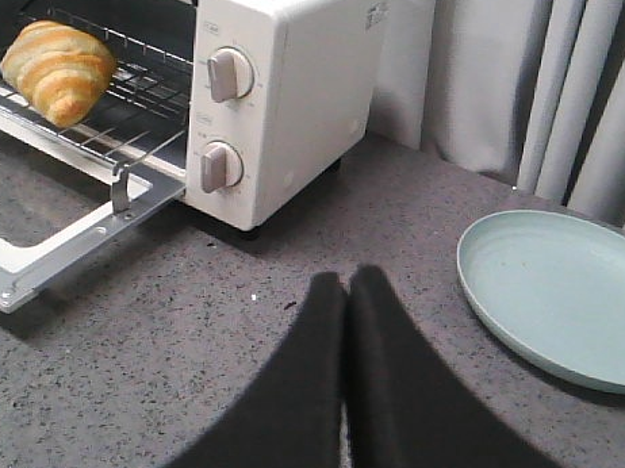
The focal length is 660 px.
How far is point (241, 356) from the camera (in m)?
0.441
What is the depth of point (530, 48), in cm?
66.8
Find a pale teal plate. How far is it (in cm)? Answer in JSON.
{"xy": [578, 298], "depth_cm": 54.8}
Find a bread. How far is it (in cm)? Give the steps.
Position in the image: (57, 65)
Opposite edges: (18, 37), (98, 99)
Size in pixels = sqrt((98 - 18)^2 + (99 - 37)^2) = 101 px
True size: about 8.4 cm
Depth = focal length * true size / size in pixels = 660 * 8.4 / 101 = 54.9 cm
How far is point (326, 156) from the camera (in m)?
0.593
